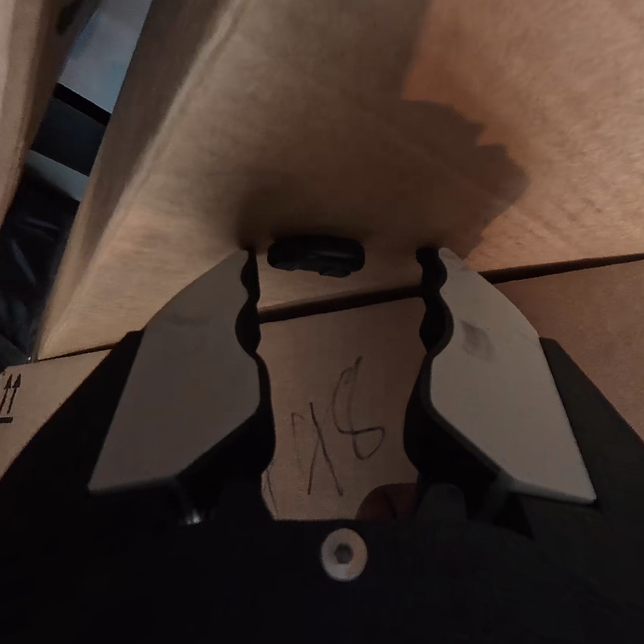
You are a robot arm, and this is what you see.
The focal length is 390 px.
the spot at 219,35 observed depth (centimeters) = 6.0
less depth (the spot at 335,531 vs the spot at 99,106) = spot at 335,531
the spot at 204,341 distance from lens (centimeters) = 9.0
dist the spot at 312,534 to the spot at 531,91 (centimeters) = 8.0
